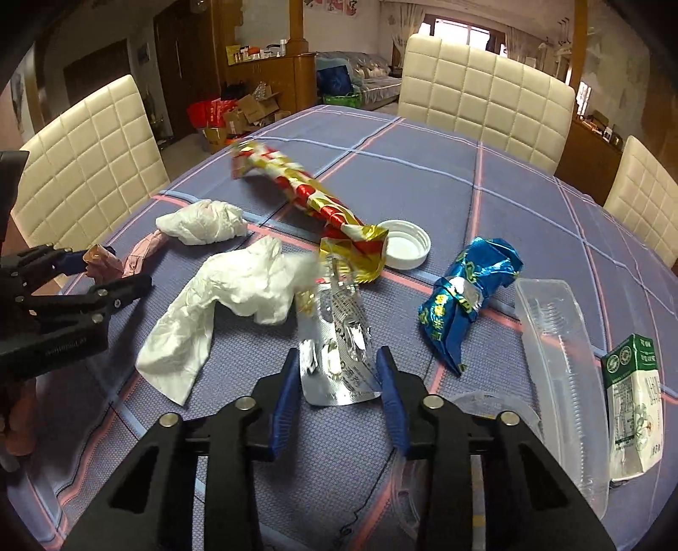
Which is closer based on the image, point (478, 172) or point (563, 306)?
point (563, 306)

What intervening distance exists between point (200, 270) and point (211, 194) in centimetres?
14.2

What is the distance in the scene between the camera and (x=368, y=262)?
0.147 m

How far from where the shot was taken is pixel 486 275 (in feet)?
0.417

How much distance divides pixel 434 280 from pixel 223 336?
0.441 feet

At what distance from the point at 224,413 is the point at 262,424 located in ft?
0.042

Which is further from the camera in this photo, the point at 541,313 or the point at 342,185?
the point at 342,185

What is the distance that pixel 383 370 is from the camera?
105 millimetres

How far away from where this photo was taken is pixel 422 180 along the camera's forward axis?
0.244 m

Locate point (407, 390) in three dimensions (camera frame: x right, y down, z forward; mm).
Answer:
(25, 37, 87)

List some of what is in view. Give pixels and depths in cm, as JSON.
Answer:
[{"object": "silver wrapper", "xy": [334, 343], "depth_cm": 11.8}]

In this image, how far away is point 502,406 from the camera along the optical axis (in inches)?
4.34

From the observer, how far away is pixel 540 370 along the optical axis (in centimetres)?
11.1

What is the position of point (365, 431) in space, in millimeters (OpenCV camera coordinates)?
(12, 67, 108)

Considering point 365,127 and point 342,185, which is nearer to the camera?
point 342,185

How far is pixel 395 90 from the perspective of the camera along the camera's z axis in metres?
3.111

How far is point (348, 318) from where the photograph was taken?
0.125 m

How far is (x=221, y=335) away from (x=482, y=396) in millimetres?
148
